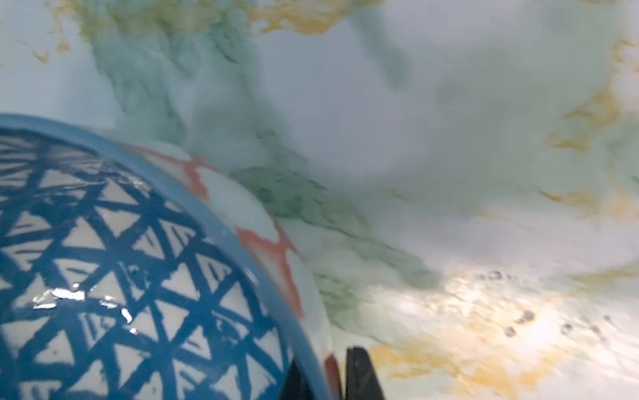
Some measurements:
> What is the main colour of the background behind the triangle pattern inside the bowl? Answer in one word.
Blue
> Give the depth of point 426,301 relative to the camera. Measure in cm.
13.2 centimetres
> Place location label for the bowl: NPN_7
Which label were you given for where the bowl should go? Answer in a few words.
NPN_7
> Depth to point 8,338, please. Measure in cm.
13.1 centimetres
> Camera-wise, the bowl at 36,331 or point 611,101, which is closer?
point 611,101
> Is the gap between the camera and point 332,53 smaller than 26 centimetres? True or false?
true
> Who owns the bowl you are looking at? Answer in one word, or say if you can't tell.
Unknown; the photo can't show that
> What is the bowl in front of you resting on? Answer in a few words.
A marble-patterned surface
